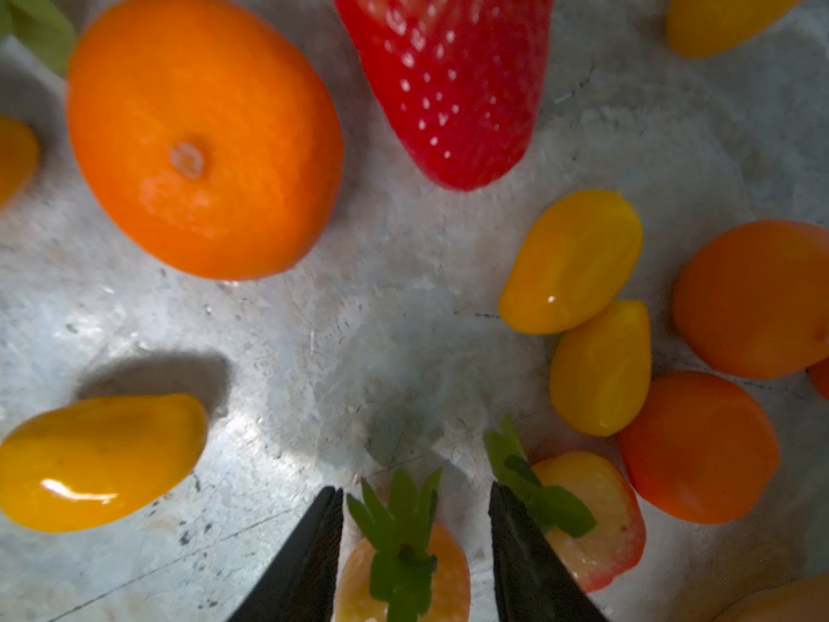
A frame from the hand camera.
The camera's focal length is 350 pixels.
Question: If this photo were printed on clear film and viewed from the front, would the tangerine at (203, 126) be on the right or left of the strawberry at (452, 57)? Answer in JSON.
Answer: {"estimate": "left"}

Question: Is the list [the strawberry at (452, 57), the tangerine at (203, 126)] already sorted by image x from largest to smallest, with x growing rightward? Answer in JSON.
Answer: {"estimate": "yes"}

